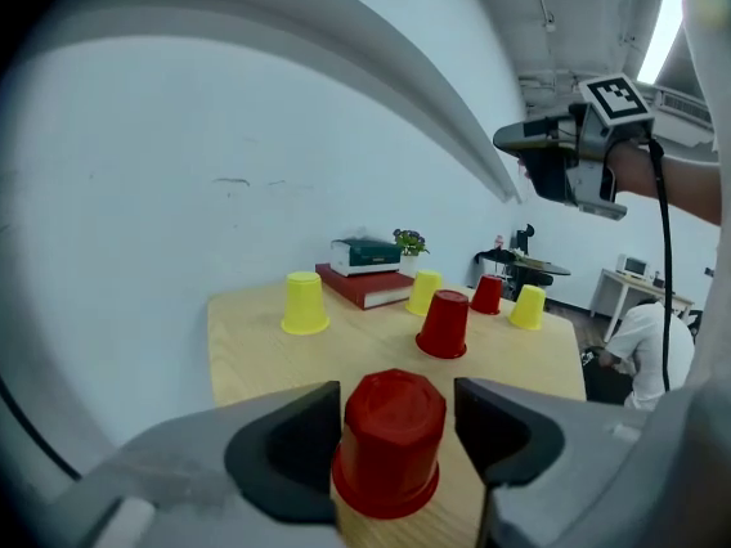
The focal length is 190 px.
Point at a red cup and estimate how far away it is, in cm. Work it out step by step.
Location: (440, 338)
Endpoints: (424, 323), (465, 324)
Span in the image = sqrt((465 - 424)**2 + (324 - 323)**2) = 41 px
Physical span ~ 5.3 cm
Depth = focal length * physical span / span in the image = 190 * 5.3 / 41 = 24.6 cm
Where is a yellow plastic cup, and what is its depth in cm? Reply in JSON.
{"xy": [525, 315], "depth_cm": 33.7}
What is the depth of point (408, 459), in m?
0.074
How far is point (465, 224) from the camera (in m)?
1.297
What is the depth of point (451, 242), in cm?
118.0
